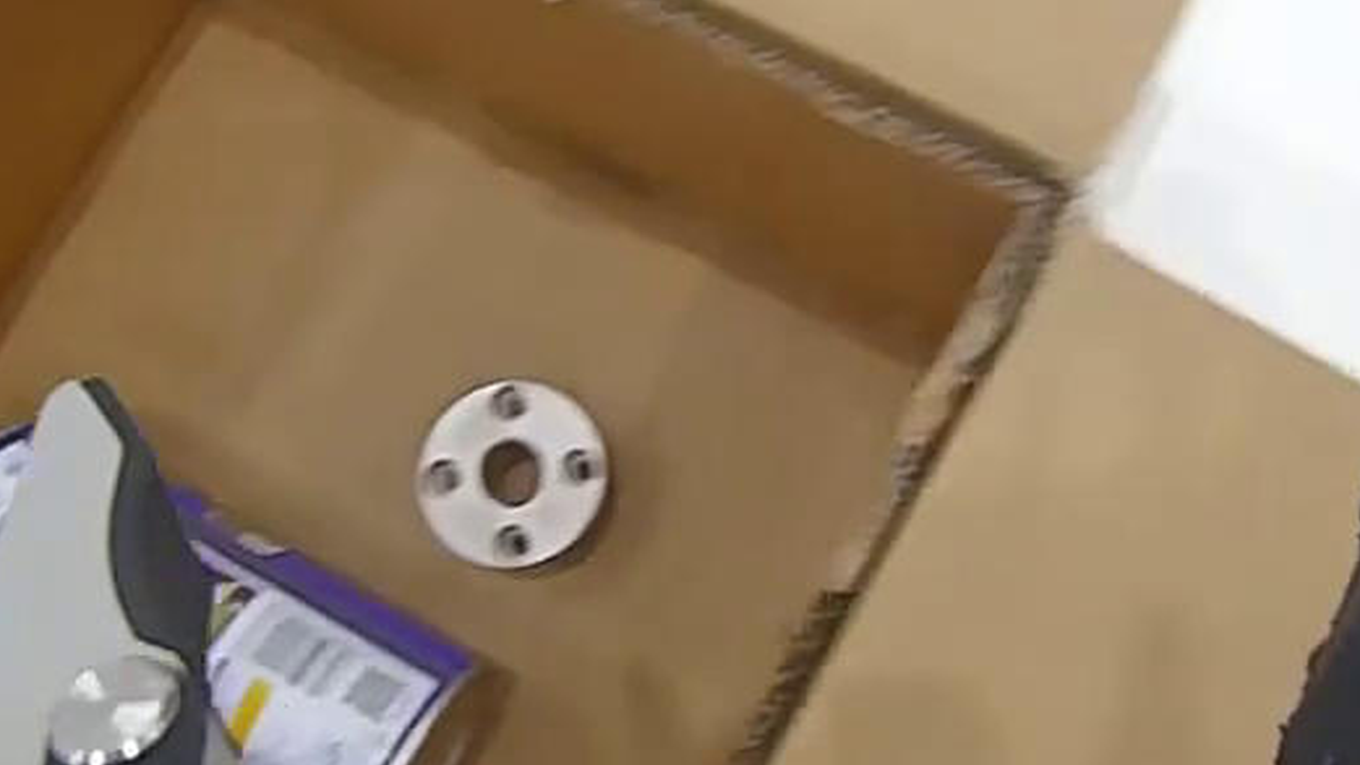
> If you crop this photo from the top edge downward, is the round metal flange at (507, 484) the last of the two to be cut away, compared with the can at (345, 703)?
no
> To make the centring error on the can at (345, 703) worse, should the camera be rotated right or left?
right
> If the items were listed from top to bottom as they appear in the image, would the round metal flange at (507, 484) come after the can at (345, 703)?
no
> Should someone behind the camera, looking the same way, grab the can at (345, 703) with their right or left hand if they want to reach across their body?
right
